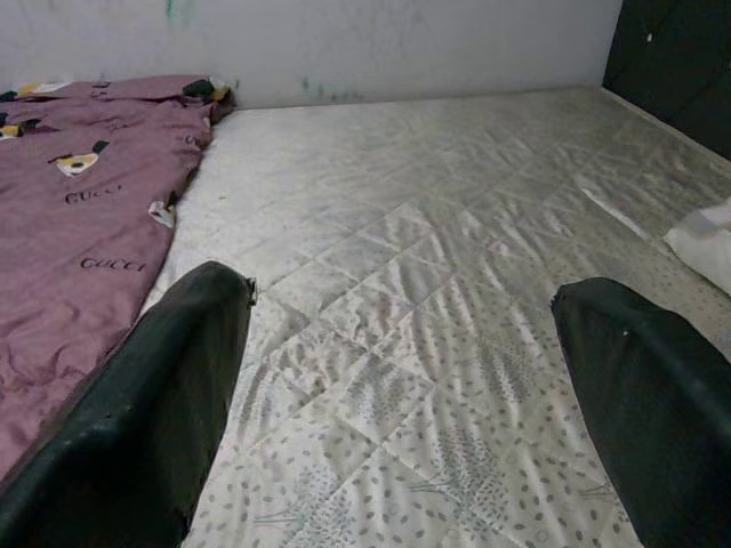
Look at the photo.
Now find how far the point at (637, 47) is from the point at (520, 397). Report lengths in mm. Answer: about 1044mm
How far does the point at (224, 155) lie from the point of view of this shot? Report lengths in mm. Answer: about 1020mm
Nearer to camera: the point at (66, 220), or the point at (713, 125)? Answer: the point at (66, 220)
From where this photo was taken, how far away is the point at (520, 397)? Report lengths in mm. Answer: about 507mm
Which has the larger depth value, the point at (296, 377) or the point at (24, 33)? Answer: the point at (24, 33)
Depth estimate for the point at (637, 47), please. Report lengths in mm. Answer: about 1129mm
